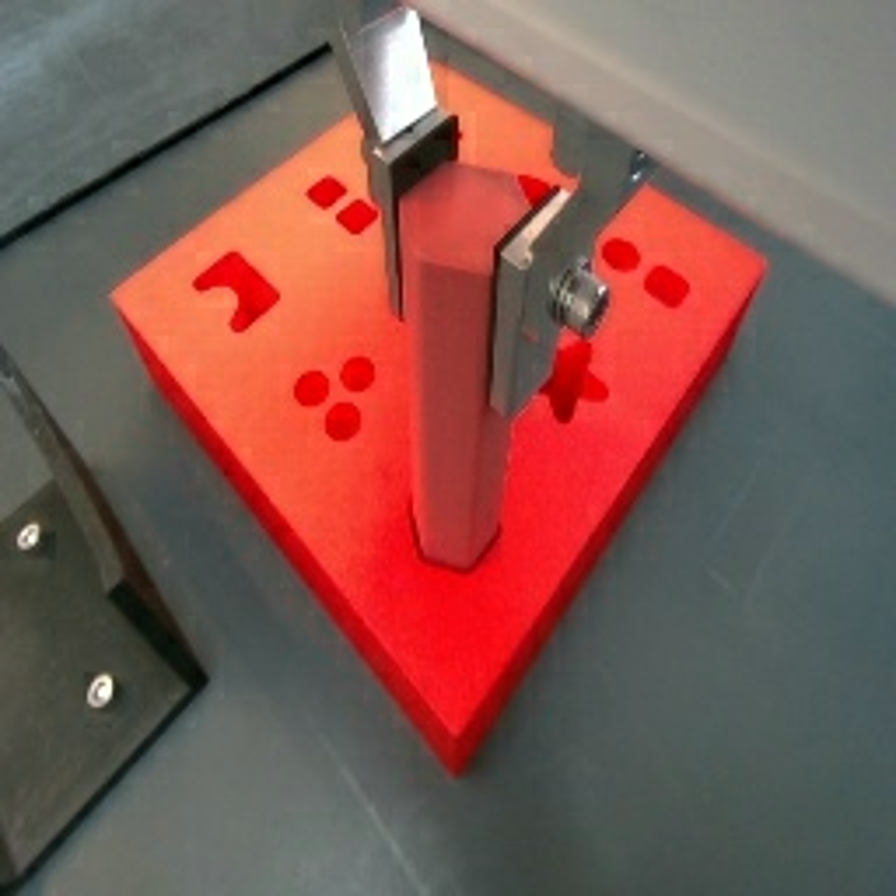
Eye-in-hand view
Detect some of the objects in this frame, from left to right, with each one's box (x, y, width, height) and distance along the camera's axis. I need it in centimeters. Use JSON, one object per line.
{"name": "black metal bracket", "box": [0, 346, 206, 546], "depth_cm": 22.1}
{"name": "red board with holes", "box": [116, 70, 647, 700], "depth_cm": 24.5}

